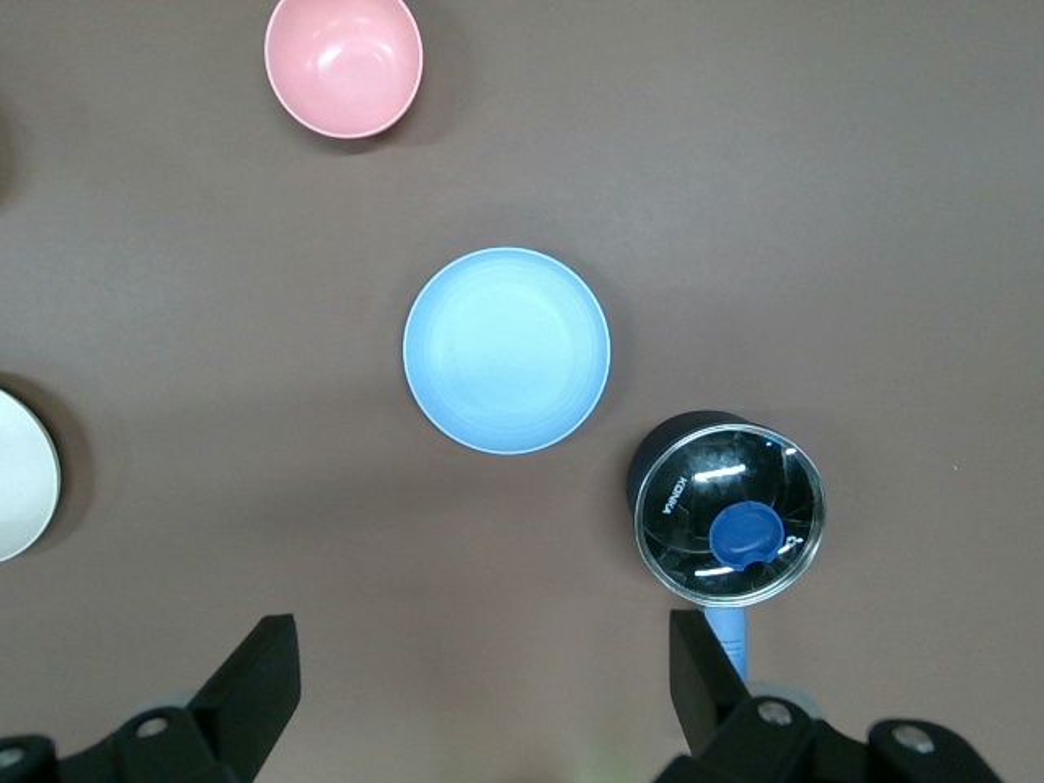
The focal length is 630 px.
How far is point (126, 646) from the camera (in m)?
0.69
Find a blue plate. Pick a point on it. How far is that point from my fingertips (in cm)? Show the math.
Where the fingertips would meet: pixel (484, 623), depth ≈ 16.4 cm
Blue plate: pixel (506, 349), depth ≈ 62.5 cm
Forward = object depth − fingertip depth = 62.5 − 16.4 = 46.1 cm
Right of the fingertips ≈ -0.9 cm
Down from the fingertips ≈ -10.3 cm
Straight-line distance = √(forward² + right² + down²) = √(46.1² + (-0.9)² + (-10.3)²) = 47.2 cm
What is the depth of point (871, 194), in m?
0.59
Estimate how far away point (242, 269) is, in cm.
61.9
